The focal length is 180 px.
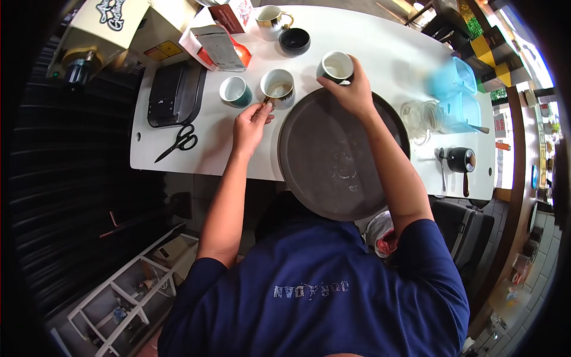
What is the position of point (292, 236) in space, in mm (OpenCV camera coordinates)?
(8, 96, 327)

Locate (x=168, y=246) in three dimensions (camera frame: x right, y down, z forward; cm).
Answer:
(-93.8, 49.0, 115.2)

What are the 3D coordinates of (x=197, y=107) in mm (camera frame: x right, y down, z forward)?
(-262, -222, 449)

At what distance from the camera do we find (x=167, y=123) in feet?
1.472

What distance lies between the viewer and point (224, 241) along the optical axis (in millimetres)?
336

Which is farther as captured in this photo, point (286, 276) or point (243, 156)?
point (243, 156)

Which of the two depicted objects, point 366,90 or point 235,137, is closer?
point 366,90

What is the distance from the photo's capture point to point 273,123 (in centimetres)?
45.2

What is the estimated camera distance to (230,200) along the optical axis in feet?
1.160

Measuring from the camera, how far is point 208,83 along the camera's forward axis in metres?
0.453

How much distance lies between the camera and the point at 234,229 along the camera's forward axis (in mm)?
364

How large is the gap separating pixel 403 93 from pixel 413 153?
0.176 m

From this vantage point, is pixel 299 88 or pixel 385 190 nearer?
pixel 385 190

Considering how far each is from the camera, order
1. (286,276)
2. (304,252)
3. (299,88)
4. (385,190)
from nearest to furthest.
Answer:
(286,276) → (304,252) → (385,190) → (299,88)

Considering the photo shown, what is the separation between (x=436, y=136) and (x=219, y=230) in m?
0.661

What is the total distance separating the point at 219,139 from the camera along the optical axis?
469 mm

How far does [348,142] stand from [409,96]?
10.17 inches

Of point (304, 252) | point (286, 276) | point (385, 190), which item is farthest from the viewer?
point (385, 190)

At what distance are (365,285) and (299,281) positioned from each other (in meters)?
0.086

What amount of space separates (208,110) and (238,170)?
247 millimetres

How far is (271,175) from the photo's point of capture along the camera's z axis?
0.468 metres

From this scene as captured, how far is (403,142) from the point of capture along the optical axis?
0.417 metres

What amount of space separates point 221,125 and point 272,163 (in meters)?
0.183
